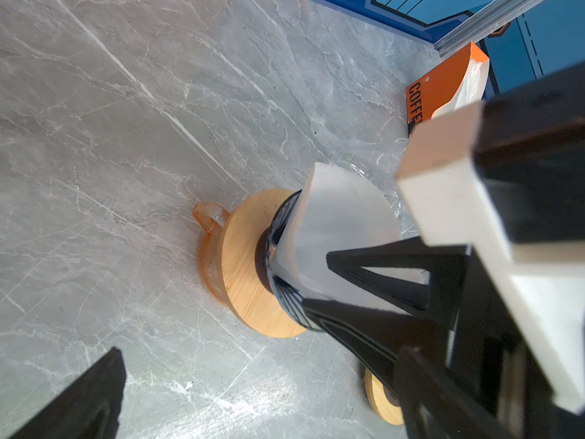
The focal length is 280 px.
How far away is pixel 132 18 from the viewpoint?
296 millimetres

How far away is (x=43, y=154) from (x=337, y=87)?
0.429 meters

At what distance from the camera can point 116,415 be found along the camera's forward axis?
0.084 meters

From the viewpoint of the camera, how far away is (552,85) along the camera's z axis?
2.67 inches

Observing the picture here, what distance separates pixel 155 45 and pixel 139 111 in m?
0.086

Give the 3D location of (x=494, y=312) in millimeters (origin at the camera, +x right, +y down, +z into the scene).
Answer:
(77, 33, 120)

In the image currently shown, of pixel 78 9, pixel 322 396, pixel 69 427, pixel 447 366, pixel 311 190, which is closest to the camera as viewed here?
pixel 69 427

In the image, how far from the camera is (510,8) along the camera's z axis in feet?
2.179

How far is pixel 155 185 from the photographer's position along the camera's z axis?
0.286m

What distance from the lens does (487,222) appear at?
0.075m

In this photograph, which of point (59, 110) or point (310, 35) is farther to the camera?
point (310, 35)

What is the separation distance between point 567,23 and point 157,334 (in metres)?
0.913

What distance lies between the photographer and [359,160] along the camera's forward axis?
48.8cm

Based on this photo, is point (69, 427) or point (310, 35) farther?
point (310, 35)

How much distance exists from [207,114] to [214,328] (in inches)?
9.33

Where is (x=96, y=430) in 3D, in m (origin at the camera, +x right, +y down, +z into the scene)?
(-0.055, 0.055, 0.076)

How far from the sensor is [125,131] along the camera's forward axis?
275 millimetres
